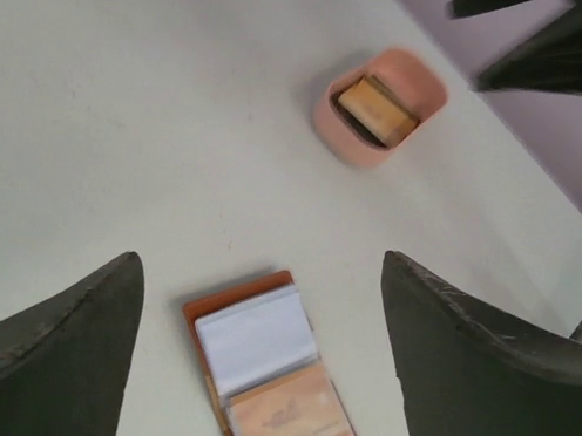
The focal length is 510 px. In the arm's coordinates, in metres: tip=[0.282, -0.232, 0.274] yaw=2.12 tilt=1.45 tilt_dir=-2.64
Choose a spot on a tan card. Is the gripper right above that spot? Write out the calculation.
Tan card: pixel (290, 424)
Where the gripper would land: (130, 409)
Offset right in the picture: about 0.122 m
Offset up in the picture: about -0.006 m
Picture right, in the arm's axes = (cos(yaw), sin(yaw)) = (cos(2.12), sin(2.12)) = (-0.522, 0.853)
Picture up, in the arm's axes = (-sin(yaw), cos(yaw)) = (-0.853, -0.522)
Move = offset right * picture right + offset up * picture up = 0.122 * (-0.522, 0.853) + (-0.006) * (-0.853, -0.522) = (-0.059, 0.107) m
New position = tip + move = (0.282, -0.232) + (-0.059, 0.107) = (0.223, -0.125) m
Distance to move = sqrt((-0.059)^2 + 0.107^2) = 0.122 m
Lined up (within 0.02 m)? 0.122 >= 0.02, so no
